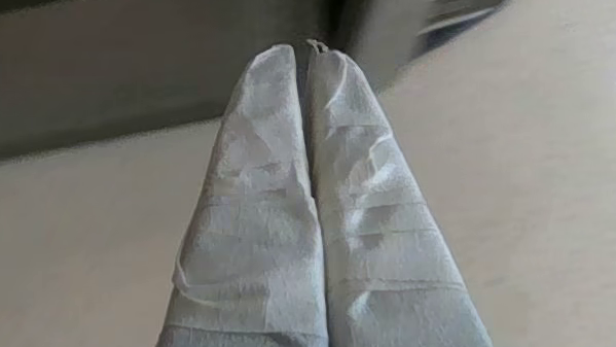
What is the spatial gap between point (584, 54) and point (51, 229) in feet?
1.349

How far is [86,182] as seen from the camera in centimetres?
46.2

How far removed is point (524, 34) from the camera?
51.1 cm

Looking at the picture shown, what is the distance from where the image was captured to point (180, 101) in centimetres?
40.9

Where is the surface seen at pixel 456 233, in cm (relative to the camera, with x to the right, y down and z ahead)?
(10.2, 4.1, 48.6)

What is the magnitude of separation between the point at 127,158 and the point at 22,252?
0.322 ft

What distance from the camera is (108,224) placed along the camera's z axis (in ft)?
1.506

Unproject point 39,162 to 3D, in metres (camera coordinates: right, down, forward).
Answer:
(-0.195, -0.008, 0.462)

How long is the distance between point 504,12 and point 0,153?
0.383 m

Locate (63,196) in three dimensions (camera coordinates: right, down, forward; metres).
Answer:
(-0.175, 0.016, 0.459)

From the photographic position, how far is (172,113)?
16.94 inches

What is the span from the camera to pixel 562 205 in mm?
494

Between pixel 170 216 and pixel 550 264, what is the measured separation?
267mm

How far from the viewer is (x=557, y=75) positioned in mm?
508

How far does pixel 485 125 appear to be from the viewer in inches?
19.66

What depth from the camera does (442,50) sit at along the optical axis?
0.506 meters

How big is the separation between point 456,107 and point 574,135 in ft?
0.284

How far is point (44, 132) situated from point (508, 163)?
12.75 inches
